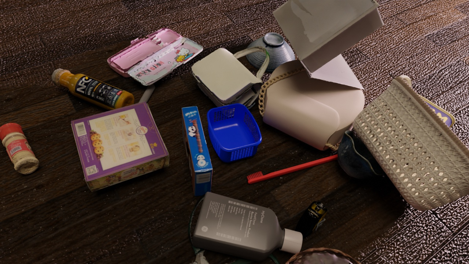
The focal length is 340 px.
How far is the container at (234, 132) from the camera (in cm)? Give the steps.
Edge pixels: (227, 105), (241, 159)
True size: about 11.6 cm
Apparent size = sqrt((241 - 227)^2 + (159 - 105)^2) = 56 px
Depth = focal length * true size / apparent size = 340 * 11.6 / 56 = 70.4 cm
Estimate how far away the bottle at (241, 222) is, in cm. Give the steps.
Edge pixels: (197, 218), (301, 246)
True size: about 18.0 cm
Apparent size = sqrt((301 - 197)^2 + (246 - 218)^2) = 108 px
Depth = focal length * true size / apparent size = 340 * 18.0 / 108 = 56.7 cm
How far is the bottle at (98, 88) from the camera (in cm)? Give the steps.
Edge pixels: (53, 71), (133, 103)
True size: about 19.0 cm
Apparent size = sqrt((133 - 53)^2 + (103 - 71)^2) = 86 px
Depth = focal length * true size / apparent size = 340 * 19.0 / 86 = 75.1 cm
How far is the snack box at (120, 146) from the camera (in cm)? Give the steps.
Edge pixels: (79, 157), (158, 130)
True size: about 15.8 cm
Apparent size = sqrt((158 - 79)^2 + (157 - 130)^2) = 83 px
Depth = focal length * true size / apparent size = 340 * 15.8 / 83 = 64.7 cm
